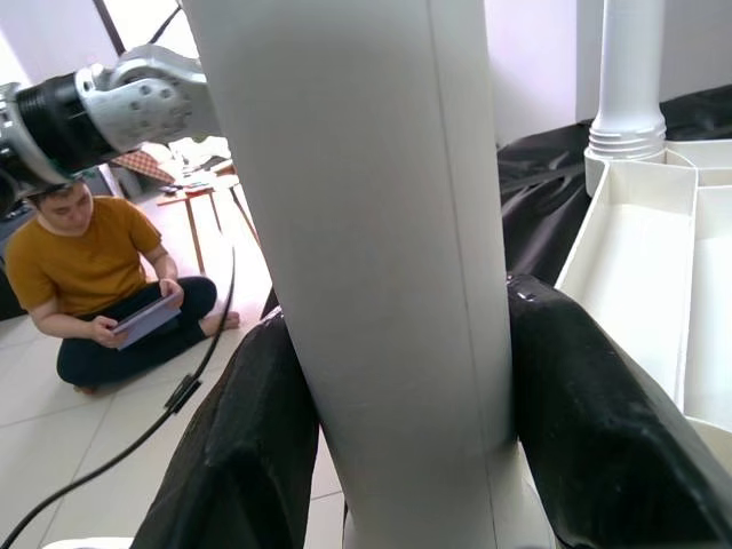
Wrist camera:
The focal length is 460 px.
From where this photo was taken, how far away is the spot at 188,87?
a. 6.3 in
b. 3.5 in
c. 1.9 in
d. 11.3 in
d

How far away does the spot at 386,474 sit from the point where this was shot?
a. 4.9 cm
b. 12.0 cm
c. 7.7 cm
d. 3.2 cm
c

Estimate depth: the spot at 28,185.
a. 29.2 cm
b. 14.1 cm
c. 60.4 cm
a

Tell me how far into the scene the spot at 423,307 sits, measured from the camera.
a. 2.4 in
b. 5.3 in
a

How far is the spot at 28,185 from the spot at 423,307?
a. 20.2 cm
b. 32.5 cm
b

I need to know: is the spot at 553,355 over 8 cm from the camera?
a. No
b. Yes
a

